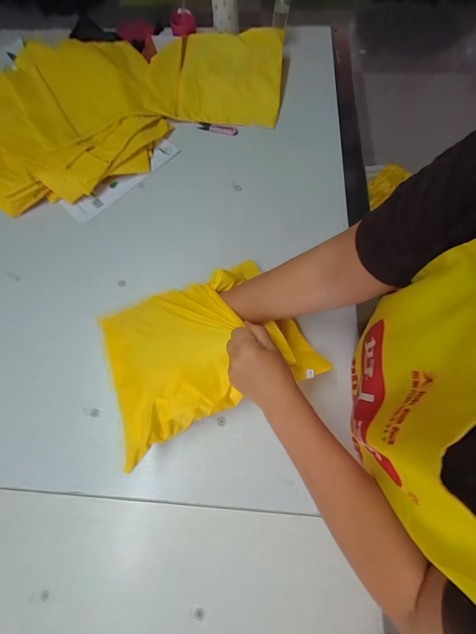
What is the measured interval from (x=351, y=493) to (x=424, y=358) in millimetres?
144

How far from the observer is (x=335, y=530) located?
250 mm

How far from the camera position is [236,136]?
59.8cm

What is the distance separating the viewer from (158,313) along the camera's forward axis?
0.406 metres

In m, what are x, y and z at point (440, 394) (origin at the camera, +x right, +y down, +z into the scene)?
(0.134, 0.052, 0.172)

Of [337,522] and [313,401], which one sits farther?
[313,401]

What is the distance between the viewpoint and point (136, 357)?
0.378 metres

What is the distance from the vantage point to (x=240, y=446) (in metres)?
0.413

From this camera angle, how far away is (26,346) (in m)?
0.552

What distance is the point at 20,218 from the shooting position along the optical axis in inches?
21.23

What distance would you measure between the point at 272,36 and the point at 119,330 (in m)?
0.781

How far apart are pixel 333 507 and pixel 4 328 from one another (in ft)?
2.255

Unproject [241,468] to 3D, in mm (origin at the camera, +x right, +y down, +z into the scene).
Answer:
(4, 241, 405)

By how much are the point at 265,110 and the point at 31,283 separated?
29.38 inches

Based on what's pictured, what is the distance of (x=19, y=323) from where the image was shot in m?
0.550

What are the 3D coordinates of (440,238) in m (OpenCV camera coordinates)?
(0.152, -0.059, 0.192)

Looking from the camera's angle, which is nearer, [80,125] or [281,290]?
[281,290]

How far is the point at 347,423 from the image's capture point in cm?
43.1

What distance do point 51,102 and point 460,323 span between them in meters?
0.875

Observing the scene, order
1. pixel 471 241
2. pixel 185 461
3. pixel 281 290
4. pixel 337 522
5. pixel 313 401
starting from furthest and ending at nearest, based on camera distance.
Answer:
pixel 313 401 → pixel 185 461 → pixel 281 290 → pixel 337 522 → pixel 471 241

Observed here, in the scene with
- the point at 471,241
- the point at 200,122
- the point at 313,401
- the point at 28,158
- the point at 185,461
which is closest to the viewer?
the point at 471,241

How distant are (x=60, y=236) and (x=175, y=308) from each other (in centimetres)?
37.8

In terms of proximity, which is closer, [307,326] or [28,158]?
[307,326]
